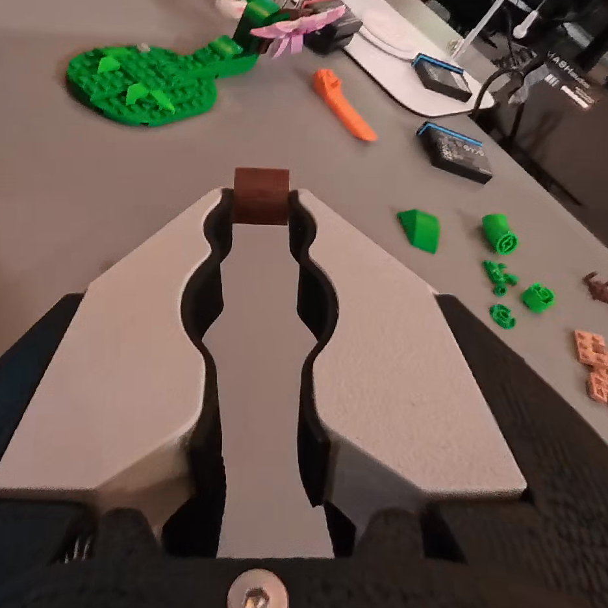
What is the true 3D distance from the green leaf-shaped base build near (145, 82) to the orange brick separator near (345, 103)?
Answer:
Just about 15.9 centimetres.
Distance of the pink flower near (297, 29) from the lens?
Answer:
About 31.5 centimetres from the camera.
How far off is the orange brick separator near (345, 103) from whoever took this picture?
Answer:
Around 37.4 centimetres.
Give me the depth of the green leaf-shaped base build near (145, 82).
Answer:
It's roughly 27.0 centimetres from the lens.
